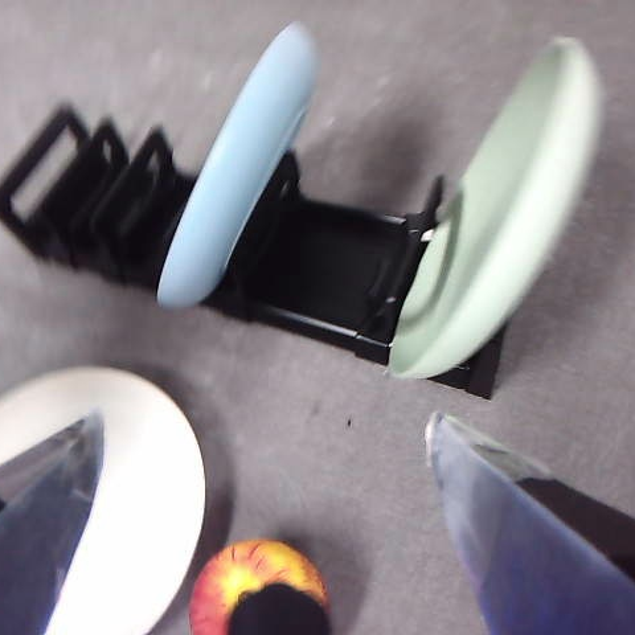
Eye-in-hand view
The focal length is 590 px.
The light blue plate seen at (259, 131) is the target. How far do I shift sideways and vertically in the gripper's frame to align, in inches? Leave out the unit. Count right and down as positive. -0.2, -2.0
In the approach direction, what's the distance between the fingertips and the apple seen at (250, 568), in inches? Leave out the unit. 5.0
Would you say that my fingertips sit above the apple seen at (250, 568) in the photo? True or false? true
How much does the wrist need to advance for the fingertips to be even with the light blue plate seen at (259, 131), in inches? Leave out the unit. 8.1
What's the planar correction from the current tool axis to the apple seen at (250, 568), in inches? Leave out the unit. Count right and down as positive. -0.3, 6.4
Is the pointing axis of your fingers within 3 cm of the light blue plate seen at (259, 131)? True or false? false
